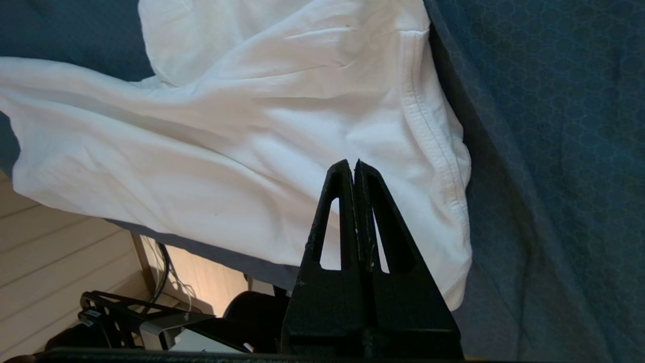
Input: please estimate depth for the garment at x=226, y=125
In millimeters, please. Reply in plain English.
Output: Its depth is about 242 mm.
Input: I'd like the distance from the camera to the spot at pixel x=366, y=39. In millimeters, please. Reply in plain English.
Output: About 194 mm.
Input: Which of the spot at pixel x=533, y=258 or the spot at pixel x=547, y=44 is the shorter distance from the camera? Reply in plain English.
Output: Pretty sure it's the spot at pixel x=547, y=44.
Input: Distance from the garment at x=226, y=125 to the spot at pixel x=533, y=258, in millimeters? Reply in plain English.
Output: It comes to 234 mm.
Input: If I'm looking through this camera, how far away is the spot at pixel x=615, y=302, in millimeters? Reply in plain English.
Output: It's about 197 mm away.
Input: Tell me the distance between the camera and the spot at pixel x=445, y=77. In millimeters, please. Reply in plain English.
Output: It's 198 mm away.
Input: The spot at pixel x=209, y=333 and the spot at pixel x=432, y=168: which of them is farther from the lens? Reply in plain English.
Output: The spot at pixel x=209, y=333 is more distant.
